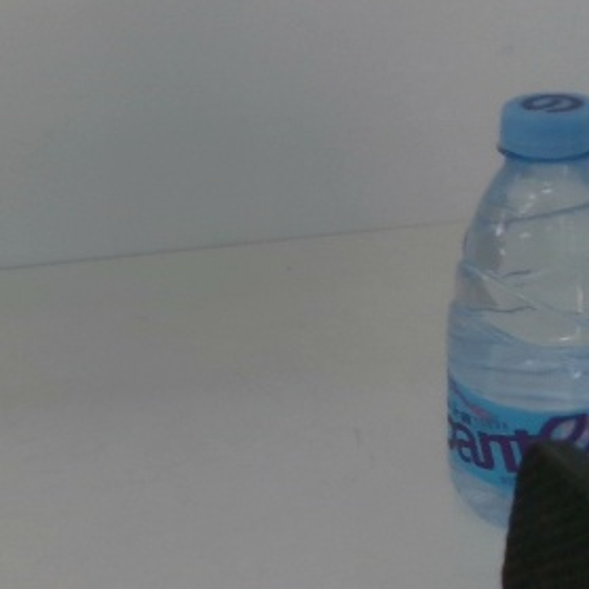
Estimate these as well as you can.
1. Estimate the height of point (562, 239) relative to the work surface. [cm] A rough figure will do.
12
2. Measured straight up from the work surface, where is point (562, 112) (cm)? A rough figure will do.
16
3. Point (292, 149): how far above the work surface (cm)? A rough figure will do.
7
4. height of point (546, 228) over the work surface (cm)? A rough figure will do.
12
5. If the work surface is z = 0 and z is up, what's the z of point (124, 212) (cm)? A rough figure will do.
3
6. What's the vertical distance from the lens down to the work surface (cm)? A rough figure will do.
27
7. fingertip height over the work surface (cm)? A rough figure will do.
19
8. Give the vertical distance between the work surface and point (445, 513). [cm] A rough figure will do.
0
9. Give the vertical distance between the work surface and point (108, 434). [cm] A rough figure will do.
0
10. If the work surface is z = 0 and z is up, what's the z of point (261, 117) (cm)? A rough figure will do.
9
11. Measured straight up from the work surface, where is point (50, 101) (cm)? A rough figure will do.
12
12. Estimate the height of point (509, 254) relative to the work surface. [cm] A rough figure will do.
11
